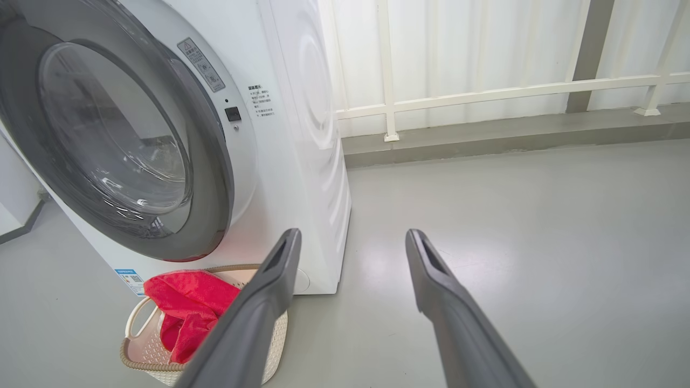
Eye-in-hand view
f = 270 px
How far does the spot at (207, 146) lie from the point of view of this shot?

The spot at (207, 146) sits about 41.1 cm away.

How far does the spot at (597, 239) lie from the point of view of this shot?

The spot at (597, 239) sits about 65.9 cm away.

How far does the spot at (360, 159) lie from the point of view of this shot?

The spot at (360, 159) sits about 125.6 cm away.

How far does the spot at (600, 298) lie from the point of view of this shot?

The spot at (600, 298) sits about 52.9 cm away.

How far does the spot at (426, 151) lie from the point of view of this shot?

The spot at (426, 151) sits about 122.4 cm away.

